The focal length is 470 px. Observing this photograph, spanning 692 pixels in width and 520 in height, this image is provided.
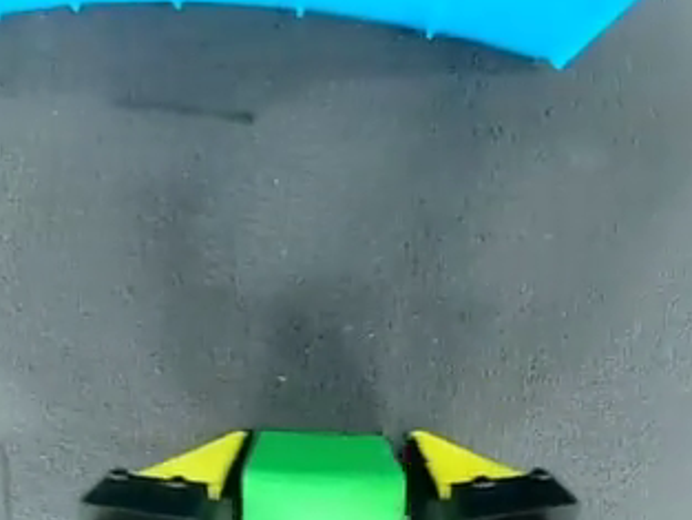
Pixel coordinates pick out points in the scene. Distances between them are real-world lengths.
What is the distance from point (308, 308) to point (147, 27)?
8.5 centimetres

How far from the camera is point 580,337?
104mm

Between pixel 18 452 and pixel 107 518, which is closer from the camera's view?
pixel 107 518

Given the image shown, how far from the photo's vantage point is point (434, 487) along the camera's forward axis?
7.8 cm

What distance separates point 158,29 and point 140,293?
0.224ft

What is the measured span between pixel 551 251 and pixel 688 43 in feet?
0.322

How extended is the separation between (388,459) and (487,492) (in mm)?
21

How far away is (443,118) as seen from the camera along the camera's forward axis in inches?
4.20

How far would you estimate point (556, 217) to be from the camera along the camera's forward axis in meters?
0.106

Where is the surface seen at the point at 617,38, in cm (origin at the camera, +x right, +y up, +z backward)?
(8.1, 6.7, -11.2)

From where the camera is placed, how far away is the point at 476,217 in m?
0.105

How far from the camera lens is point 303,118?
10.5 cm

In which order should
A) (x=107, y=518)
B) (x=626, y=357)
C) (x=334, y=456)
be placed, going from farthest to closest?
1. (x=626, y=357)
2. (x=334, y=456)
3. (x=107, y=518)

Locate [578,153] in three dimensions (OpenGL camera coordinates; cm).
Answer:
(6.0, 2.8, -10.8)

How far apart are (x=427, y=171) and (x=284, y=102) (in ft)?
0.122

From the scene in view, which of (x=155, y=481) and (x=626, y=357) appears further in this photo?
(x=626, y=357)

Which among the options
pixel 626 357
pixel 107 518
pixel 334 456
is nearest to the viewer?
pixel 107 518

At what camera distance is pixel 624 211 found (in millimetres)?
107

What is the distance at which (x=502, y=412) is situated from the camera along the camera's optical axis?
0.102m

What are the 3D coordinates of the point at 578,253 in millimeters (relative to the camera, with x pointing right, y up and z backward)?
(57, 2, -106)

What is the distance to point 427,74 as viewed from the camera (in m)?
0.108

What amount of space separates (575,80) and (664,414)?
96mm

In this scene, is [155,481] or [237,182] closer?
[155,481]
